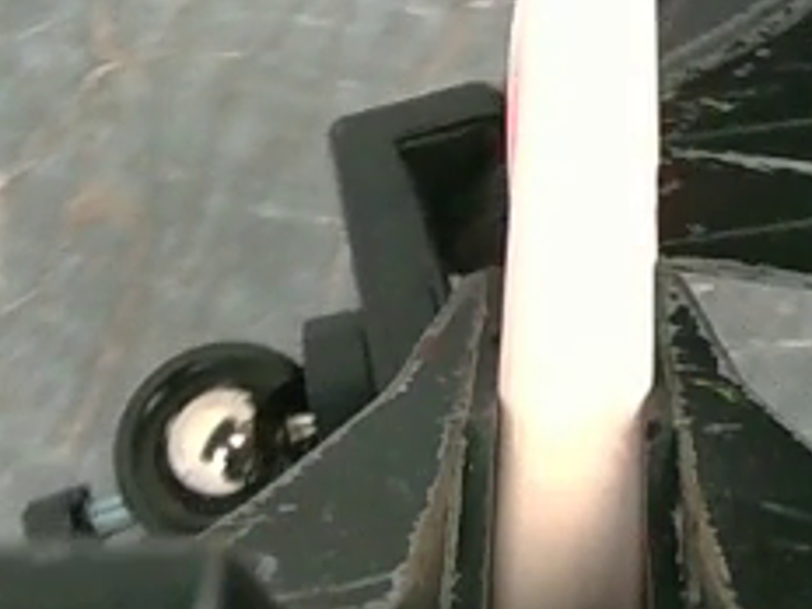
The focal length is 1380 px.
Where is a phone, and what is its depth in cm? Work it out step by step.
Position in the image: (586, 134)
Opposite edges: (497, 373), (651, 377)
Size in the image = sqrt((651 - 497)^2 + (377 - 373)^2) = 154 px
Real size ≈ 1.2 cm
Distance from the camera = focal length * real size / size in the image = 1380 * 1.2 / 154 = 10.8 cm
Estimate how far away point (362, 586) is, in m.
0.074
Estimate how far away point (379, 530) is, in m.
0.084
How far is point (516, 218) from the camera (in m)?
0.114
